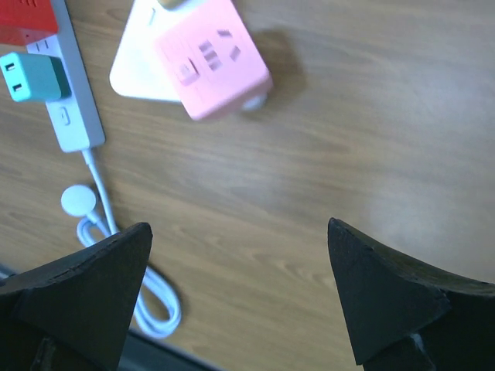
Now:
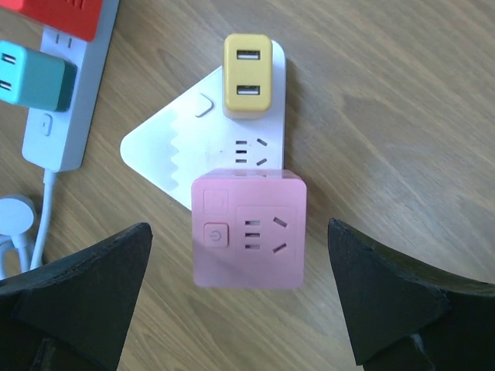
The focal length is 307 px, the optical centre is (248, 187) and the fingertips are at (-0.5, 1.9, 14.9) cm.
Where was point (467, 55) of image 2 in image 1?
out of view
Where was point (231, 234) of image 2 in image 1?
[195, 64]
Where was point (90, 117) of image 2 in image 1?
[91, 96]
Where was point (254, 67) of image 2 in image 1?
out of view
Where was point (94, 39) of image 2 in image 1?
[59, 29]
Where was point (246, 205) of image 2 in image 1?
[194, 34]
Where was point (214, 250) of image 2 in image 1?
[191, 83]
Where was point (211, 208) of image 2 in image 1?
[172, 53]
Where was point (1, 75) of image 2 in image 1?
[11, 82]
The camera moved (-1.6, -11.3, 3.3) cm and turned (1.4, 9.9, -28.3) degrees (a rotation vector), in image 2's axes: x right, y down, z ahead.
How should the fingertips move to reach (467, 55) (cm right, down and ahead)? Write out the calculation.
In image 1: out of view, so can't triangulate
Estimated depth ~ 19.9 cm
Right of the camera ~ 14.4 cm
Down from the camera ~ -8.7 cm
Offset = (right, down, depth) - fingertips = (14.4, -8.7, 19.9) - (-0.5, 1.9, 14.9) = (14.9, -10.6, 5.0) cm
Is that point where the fingertips would close? no
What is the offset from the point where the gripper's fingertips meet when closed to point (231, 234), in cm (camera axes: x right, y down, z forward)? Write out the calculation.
In image 1: (195, 64)
Lens distortion: small
Without the rotation = (195, 64) rotated by (-1.4, -9.9, 28.3) degrees = (207, 46)
Parallax in y = 46 - 234 = -188 px
Pixels from centre = 46 - 187 = -141 px
Depth = (focal length * move down - pixels from centre * move ahead) / parallax = (307 * (-11.3) - (-141) * 3.3) / (-188) = (-3469.1 - (-465.3)) / (-188) = -3003.8 / (-188) = 16.0 cm
Right of the camera = (x - centre x) * depth / focal length = (231 - 248) * 16.0 / 307 = -0.9 cm
Down from the camera = (y - centre y) * depth / focal length = (234 - 187) * 16.0 / 307 = 2.4 cm
Offset = (right, down, depth) - fingertips = (-0.9, 2.4, 16.0) - (-0.5, 1.9, 14.9) = (-0.4, 0.5, 1.1) cm
Is that point where the fingertips would close? maybe
